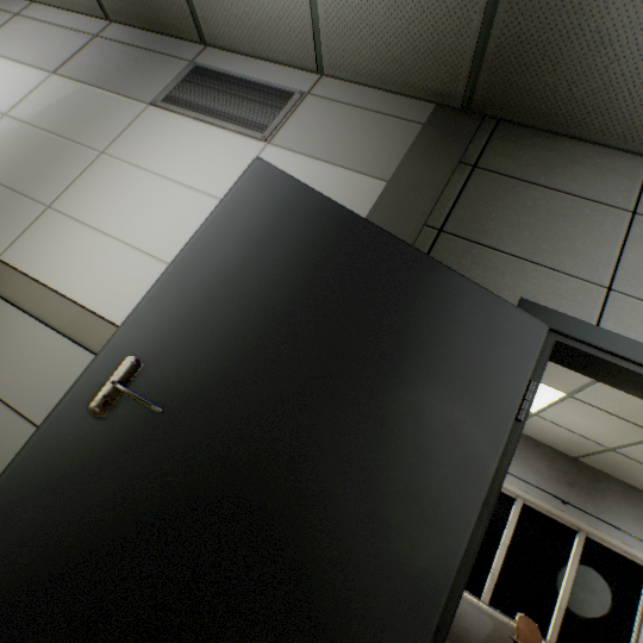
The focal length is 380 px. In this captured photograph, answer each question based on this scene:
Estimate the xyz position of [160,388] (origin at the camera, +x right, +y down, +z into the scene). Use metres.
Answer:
(-0.56, 0.24, 1.31)

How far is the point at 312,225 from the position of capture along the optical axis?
62.9 inches

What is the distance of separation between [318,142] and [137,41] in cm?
195

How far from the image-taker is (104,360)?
131 cm

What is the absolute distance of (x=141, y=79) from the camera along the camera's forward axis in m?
2.87

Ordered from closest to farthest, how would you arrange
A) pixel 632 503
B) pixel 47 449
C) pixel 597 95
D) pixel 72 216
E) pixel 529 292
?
pixel 47 449 < pixel 529 292 < pixel 597 95 < pixel 72 216 < pixel 632 503

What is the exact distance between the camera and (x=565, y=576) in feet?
17.7

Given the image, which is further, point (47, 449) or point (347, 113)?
point (347, 113)

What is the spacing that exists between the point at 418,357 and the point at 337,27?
82.1 inches

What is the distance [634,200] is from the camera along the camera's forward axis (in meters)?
1.97

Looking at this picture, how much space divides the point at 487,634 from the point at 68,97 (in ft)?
24.9

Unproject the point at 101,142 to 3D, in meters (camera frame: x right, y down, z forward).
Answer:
(-1.47, -1.19, 2.61)

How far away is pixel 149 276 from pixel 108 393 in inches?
37.8

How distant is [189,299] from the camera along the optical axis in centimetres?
142

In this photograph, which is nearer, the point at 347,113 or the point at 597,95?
the point at 597,95

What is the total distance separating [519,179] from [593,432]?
4342 millimetres

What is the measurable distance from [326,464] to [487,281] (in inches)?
46.3

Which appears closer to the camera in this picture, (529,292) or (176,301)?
(176,301)

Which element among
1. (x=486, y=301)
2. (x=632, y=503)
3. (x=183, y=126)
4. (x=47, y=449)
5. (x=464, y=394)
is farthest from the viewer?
(x=632, y=503)

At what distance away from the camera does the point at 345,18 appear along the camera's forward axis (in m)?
2.27

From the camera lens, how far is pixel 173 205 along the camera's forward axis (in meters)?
2.28

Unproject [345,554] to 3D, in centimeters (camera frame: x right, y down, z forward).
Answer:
(8, 77, 123)

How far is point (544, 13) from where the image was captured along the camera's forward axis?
1.81 meters
